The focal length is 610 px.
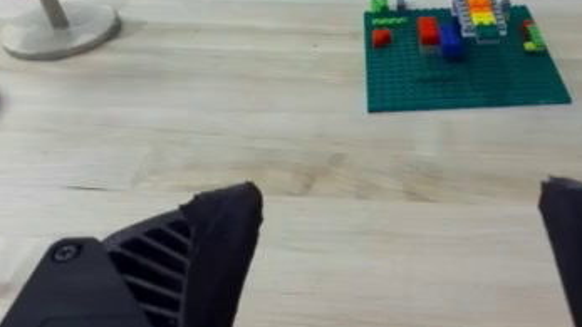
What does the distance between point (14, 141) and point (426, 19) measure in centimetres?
33.9

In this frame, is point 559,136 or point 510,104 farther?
point 510,104

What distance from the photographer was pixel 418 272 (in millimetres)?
350

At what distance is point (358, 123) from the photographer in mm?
462

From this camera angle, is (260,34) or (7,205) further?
(260,34)

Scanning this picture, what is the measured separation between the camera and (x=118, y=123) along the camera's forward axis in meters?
0.50

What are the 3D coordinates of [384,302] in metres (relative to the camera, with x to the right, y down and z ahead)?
(0.052, 0.077, 0.337)

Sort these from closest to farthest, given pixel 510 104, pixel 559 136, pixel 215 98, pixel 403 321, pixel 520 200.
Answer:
pixel 403 321 → pixel 520 200 → pixel 559 136 → pixel 510 104 → pixel 215 98

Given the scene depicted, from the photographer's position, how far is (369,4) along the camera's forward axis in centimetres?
60.4

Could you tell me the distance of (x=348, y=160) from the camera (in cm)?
43.2

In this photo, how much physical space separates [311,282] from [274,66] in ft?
0.77

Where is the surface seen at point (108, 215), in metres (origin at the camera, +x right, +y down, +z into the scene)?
(-0.115, 0.033, 0.421)

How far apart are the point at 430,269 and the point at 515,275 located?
4.9cm

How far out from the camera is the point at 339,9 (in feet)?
1.97

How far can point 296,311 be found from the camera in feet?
1.12

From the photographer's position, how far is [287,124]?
1.545ft

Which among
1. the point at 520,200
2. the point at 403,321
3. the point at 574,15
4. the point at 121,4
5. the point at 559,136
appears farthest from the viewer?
the point at 121,4

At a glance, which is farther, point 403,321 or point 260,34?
point 260,34

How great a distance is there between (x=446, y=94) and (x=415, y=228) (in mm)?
145

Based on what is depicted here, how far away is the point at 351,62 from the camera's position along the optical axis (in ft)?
1.73

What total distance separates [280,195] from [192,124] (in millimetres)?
110

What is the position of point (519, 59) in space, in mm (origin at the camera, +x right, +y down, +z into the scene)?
(194, -89, 499)

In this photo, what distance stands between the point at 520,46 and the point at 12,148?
16.18 inches
